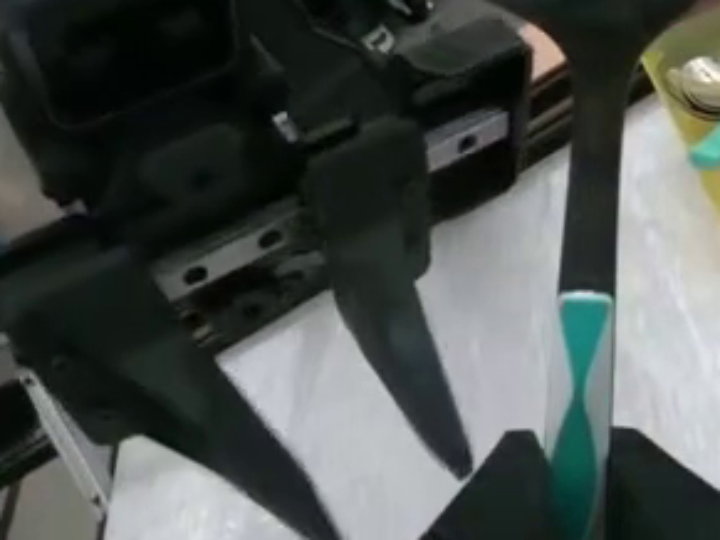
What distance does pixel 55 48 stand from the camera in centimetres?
16.3

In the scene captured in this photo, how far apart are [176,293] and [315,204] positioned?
0.132 ft

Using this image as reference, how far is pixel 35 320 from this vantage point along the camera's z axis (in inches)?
6.50

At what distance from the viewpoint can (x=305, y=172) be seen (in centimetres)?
18.8

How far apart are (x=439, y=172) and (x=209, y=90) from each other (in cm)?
6.9

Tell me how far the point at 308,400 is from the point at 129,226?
456 mm

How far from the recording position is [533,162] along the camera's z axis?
622mm

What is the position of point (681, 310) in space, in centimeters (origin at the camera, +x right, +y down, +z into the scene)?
(19.3, 2.4, 45.8)

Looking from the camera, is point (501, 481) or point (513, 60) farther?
point (513, 60)

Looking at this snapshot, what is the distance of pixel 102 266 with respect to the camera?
171mm

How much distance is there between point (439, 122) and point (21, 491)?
2800mm

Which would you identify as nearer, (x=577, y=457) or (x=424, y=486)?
(x=577, y=457)

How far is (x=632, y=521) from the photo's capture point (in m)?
0.077

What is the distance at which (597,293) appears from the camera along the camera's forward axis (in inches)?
3.62

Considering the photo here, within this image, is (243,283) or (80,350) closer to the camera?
(80,350)

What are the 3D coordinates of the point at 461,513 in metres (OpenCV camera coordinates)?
(0.010, 0.024, 0.076)

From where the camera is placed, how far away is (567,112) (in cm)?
61.5
